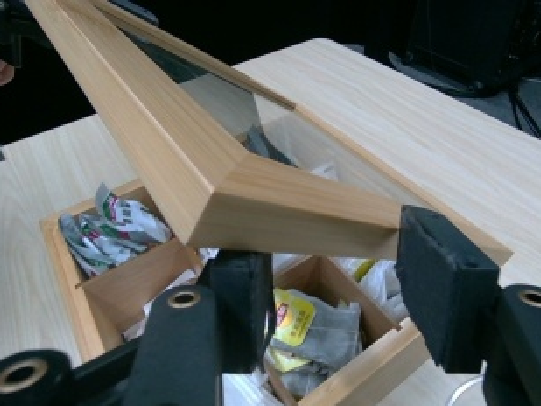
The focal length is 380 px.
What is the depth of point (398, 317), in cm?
22.8
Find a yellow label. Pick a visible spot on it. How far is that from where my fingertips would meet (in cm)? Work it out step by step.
Where the fingertips would meet: at (332, 231), depth ≈ 11.2 cm
Yellow label: at (296, 310), depth ≈ 23.2 cm
Forward = object depth − fingertip depth = 23.2 − 11.2 = 12.0 cm
Right of the fingertips ≈ -1.2 cm
Down from the fingertips ≈ 5.5 cm
Straight-line distance = √(forward² + right² + down²) = √(12.0² + (-1.2)² + 5.5²) = 13.3 cm
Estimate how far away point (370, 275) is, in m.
0.239
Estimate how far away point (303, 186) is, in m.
0.093
